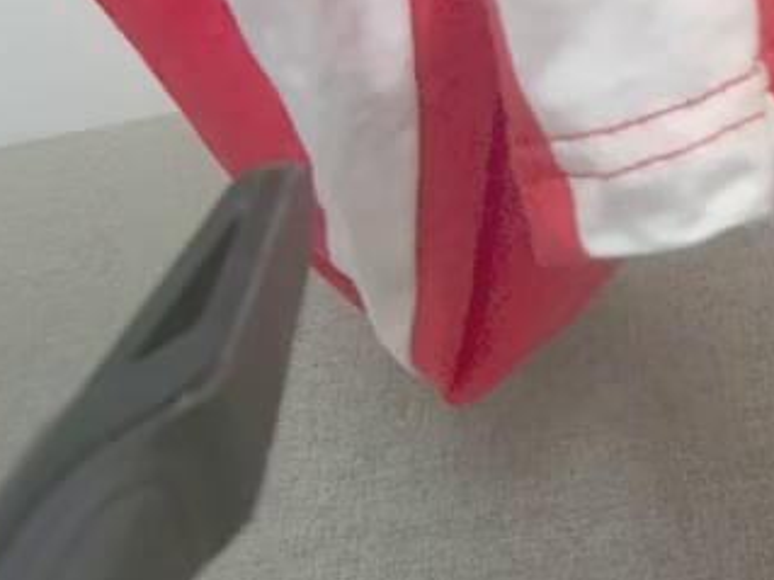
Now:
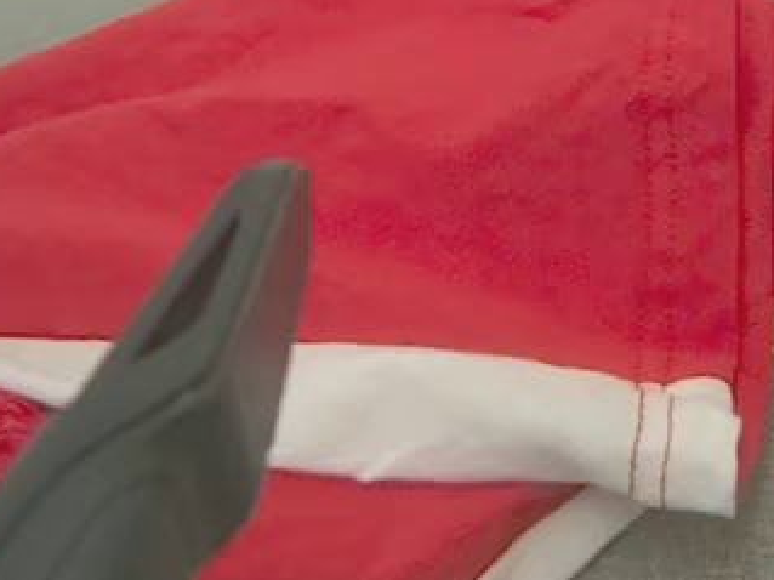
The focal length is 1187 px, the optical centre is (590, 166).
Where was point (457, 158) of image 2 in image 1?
hidden
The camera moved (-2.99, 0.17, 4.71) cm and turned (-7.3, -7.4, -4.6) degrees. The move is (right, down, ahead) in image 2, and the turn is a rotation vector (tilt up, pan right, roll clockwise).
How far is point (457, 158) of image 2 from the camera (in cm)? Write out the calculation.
In image 1: hidden, so can't triangulate
Depth: about 23.6 cm
